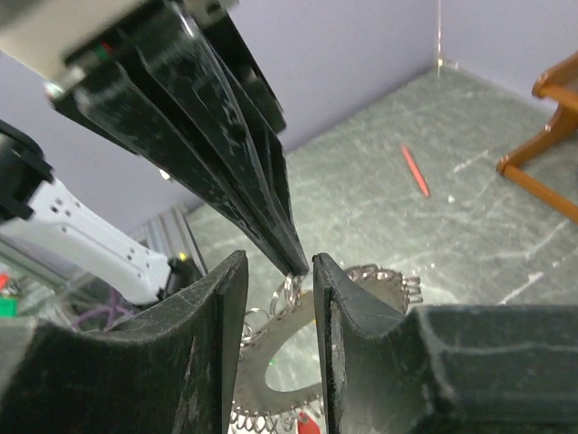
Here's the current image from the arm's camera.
distance from camera to the spot at pixel [0, 192]? Use inches. Reply in plain English.
The spot at pixel [0, 192] sits 13.2 inches from the camera.
In this picture, how far from the camera is the spot at pixel [224, 338]? Use inches. Reply in plain English.
The depth of the spot at pixel [224, 338] is 4.2 inches.
How much further from the lens than the spot at pixel [538, 365] is the spot at pixel [443, 239]? Use inches. Reply in plain English.
Behind the spot at pixel [538, 365], at a greater camera distance, sits the spot at pixel [443, 239], by 21.5 inches.
So how far away from us is the spot at pixel [152, 75] in this picture? Use inches. Reply in plain English.
The z-distance from the camera to the spot at pixel [152, 75] is 5.0 inches.
Would you say the spot at pixel [12, 366] is behind the spot at pixel [355, 77], depth-wise, from the camera's view? Return a boolean.
False
